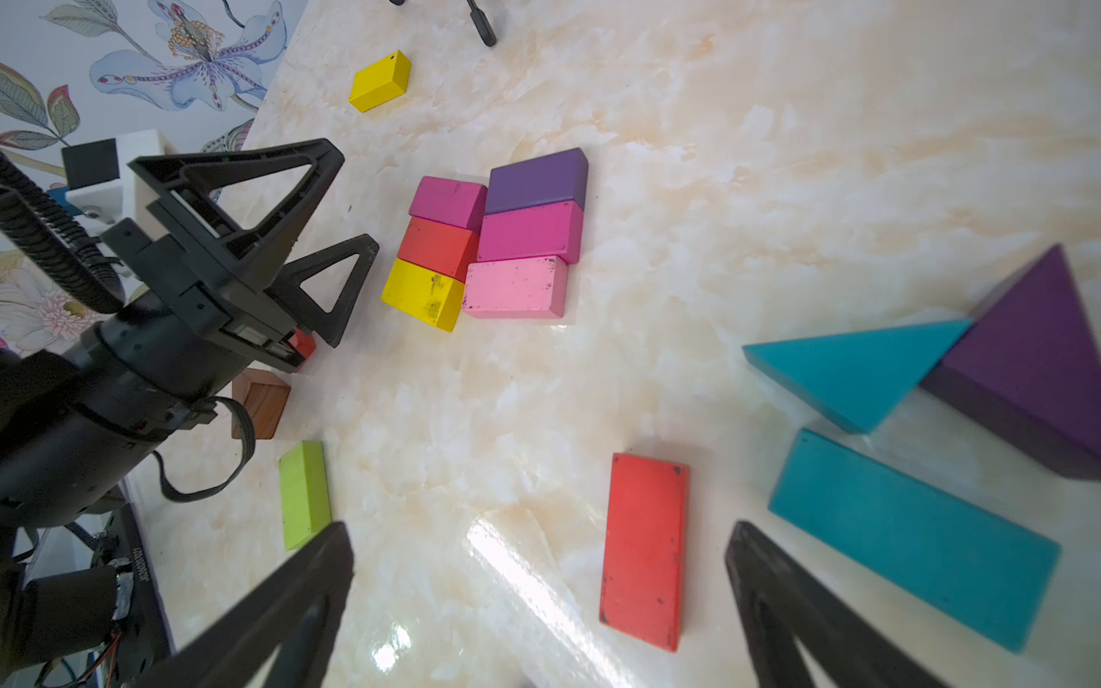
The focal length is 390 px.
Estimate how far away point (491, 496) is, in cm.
20.5
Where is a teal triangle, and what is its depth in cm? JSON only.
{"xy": [854, 374], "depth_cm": 11.8}
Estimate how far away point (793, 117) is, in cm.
17.3
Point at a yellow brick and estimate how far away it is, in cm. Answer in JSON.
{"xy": [422, 292], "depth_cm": 24.7}
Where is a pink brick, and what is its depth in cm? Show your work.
Location: (518, 288)
Opposite edges: (515, 259), (515, 317)
Span in the image = 317 - 259 = 58 px
Physical span ≈ 3.1 cm
Depth = focal length * physical span / span in the image = 390 * 3.1 / 58 = 20.8 cm
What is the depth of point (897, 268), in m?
0.143
